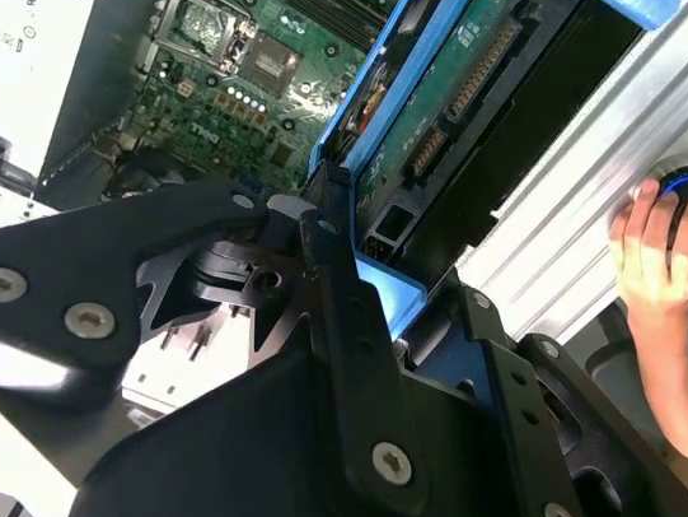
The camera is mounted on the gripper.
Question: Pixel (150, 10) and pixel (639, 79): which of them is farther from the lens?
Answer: Pixel (639, 79)

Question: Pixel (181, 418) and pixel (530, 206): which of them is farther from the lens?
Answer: Pixel (530, 206)

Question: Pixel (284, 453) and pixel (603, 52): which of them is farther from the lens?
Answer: Pixel (603, 52)

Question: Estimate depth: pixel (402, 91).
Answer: 13.7 cm

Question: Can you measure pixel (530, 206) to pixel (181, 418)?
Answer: 49.7 cm

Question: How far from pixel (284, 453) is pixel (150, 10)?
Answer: 39.5 cm

